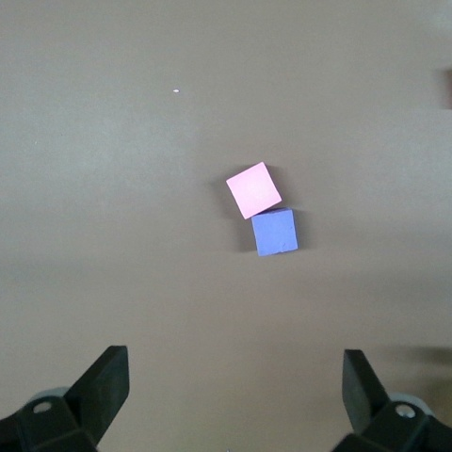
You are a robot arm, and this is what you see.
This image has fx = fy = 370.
Is the pink block at pixel (x=254, y=192) farther from the gripper's fingertips than 0.7 m, taking the shortest straight path?
(a) No
(b) Yes
Answer: a
Which vertical image direction should the gripper follow to keep its distance from the purple block at pixel (x=273, y=228)?
(a) up
(b) down
Answer: b
From the purple block at pixel (x=273, y=228), is the gripper toward the right or left edge of the image?
(a) left
(b) right
Answer: a
